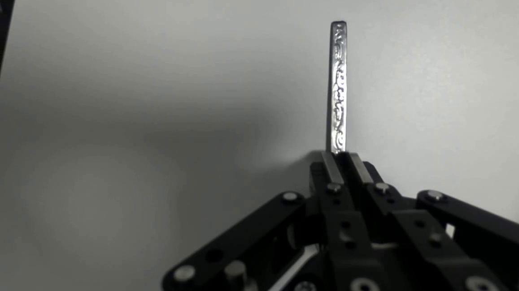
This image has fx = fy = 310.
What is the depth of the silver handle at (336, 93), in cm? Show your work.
True size ≈ 7.1 cm
Opposite edges: (335, 153), (339, 21)
Apparent size = √((339 - 335)² + (153 - 21)²) = 132 px
Depth = focal length · true size / apparent size = 310 · 7.1 / 132 = 16.7 cm
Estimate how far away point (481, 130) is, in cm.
16.9
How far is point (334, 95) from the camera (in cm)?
16.6
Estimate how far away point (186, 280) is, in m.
0.080
